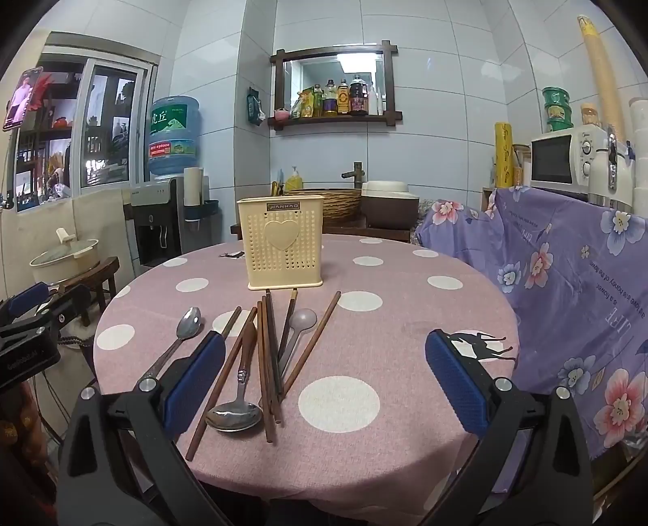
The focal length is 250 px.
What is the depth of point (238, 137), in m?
1.07
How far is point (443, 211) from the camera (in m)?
0.89
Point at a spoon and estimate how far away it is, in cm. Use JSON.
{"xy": [237, 415], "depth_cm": 15.8}
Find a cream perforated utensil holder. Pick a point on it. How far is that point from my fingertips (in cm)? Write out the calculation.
Where the fingertips would meet: pixel (326, 329), depth ≈ 12.9 cm
Cream perforated utensil holder: pixel (282, 229), depth ≈ 39.9 cm
Forward = object depth - fingertip depth = 39.9 - 12.9 = 27.0 cm
Right of the fingertips ≈ -7.0 cm
Down from the fingertips ≈ -8.8 cm
Total distance = √(forward² + right² + down²) = √(27.0² + (-7.0)² + (-8.8)²) = 29.2 cm
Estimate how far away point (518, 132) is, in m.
0.94
